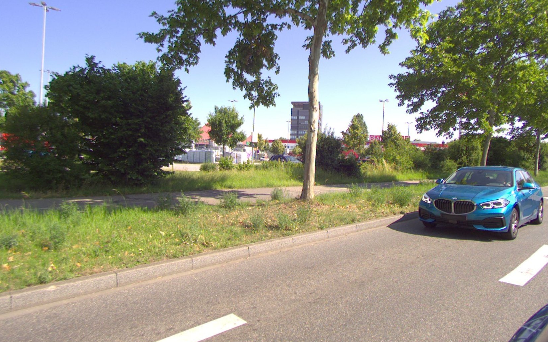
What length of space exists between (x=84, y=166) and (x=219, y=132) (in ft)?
95.0

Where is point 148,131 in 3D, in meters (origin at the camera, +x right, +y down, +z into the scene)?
(-4.83, -1.45, 12.57)

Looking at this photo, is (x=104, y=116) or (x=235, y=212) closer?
(x=235, y=212)

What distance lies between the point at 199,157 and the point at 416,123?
29185mm

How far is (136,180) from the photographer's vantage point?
40.5 ft

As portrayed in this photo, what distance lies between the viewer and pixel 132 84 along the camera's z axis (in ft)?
40.3

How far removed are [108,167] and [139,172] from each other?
1.55 m

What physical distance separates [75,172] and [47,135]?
69.9 inches

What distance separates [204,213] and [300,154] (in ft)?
50.0

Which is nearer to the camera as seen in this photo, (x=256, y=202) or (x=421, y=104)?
(x=256, y=202)

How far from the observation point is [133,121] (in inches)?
466

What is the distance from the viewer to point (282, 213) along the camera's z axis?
23.2 ft

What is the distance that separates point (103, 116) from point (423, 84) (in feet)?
54.5

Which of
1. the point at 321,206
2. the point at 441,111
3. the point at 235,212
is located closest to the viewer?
the point at 235,212

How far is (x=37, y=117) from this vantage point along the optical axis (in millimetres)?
10715

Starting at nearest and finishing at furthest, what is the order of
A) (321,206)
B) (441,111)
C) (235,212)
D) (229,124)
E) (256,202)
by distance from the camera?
(235,212) < (321,206) < (256,202) < (441,111) < (229,124)

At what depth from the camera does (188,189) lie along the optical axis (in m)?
13.3

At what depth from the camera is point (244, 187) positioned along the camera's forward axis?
15.3 meters

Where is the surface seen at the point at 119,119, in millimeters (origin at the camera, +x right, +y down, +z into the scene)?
(-5394, -1731, 11426)

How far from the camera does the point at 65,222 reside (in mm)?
5691

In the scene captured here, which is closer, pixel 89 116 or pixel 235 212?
pixel 235 212

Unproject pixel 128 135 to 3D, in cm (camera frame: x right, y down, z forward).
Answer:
(-533, -127, 1196)

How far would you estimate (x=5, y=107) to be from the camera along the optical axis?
26139 millimetres
